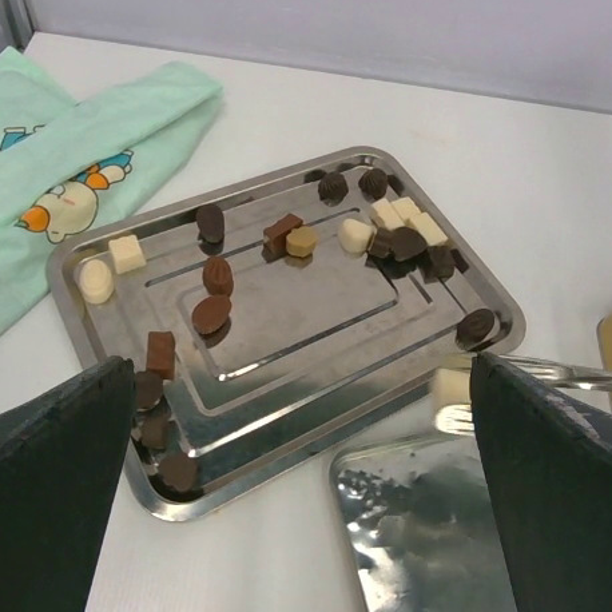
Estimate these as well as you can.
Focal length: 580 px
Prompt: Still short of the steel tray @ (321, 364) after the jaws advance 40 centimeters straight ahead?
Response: no

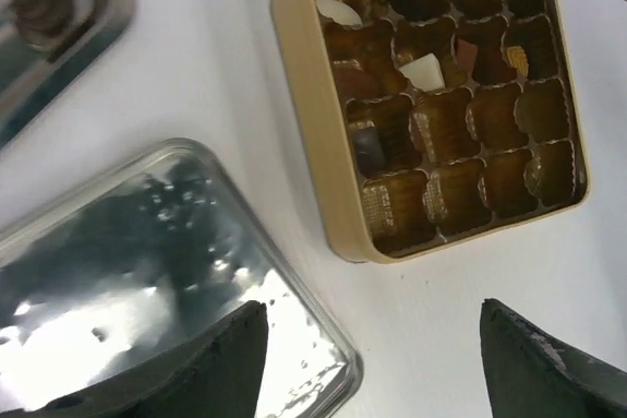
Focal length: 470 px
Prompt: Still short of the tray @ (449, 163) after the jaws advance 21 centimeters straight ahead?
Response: no

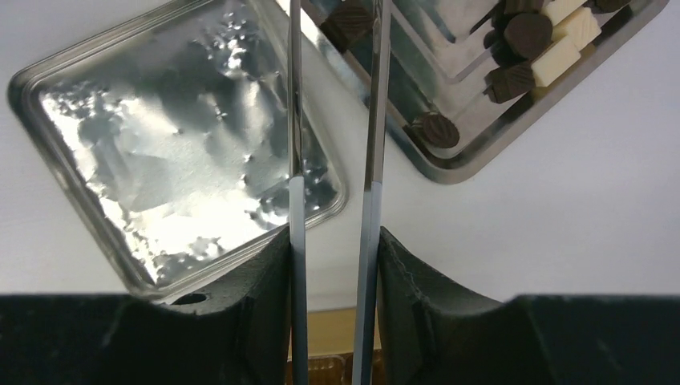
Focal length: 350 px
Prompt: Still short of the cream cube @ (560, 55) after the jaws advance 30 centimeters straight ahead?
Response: no

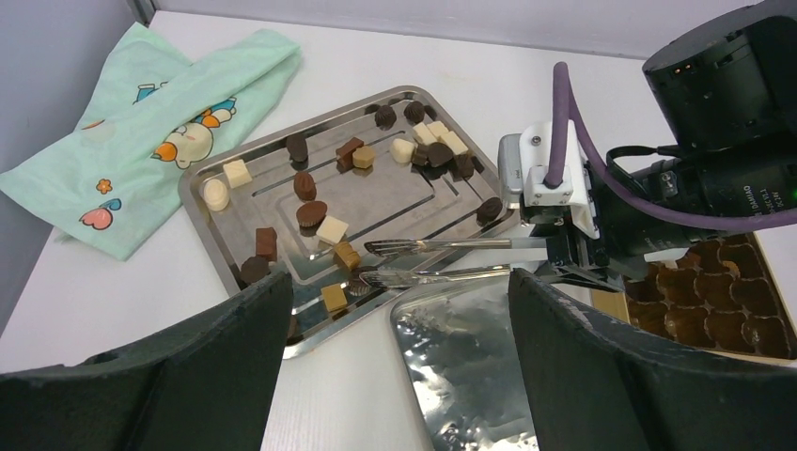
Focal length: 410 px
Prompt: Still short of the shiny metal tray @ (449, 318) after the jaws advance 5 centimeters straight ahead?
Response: yes

